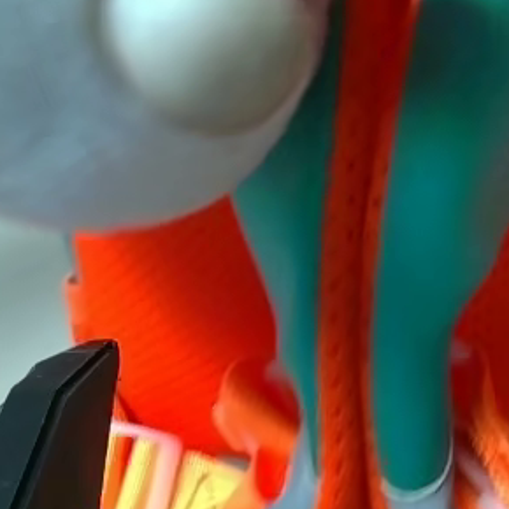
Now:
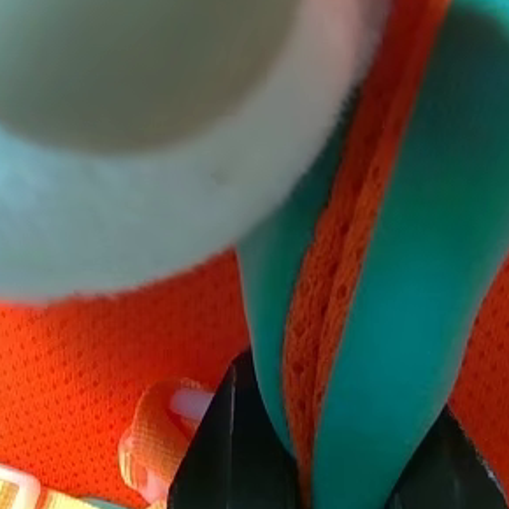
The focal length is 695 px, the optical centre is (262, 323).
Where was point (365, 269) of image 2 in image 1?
moved
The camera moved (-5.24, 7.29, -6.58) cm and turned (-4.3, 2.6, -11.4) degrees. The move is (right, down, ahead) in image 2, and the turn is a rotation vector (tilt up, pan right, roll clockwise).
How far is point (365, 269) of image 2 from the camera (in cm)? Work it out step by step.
Same point in image 1: it moved, so can't triangulate
Depth ≈ 7.0 cm
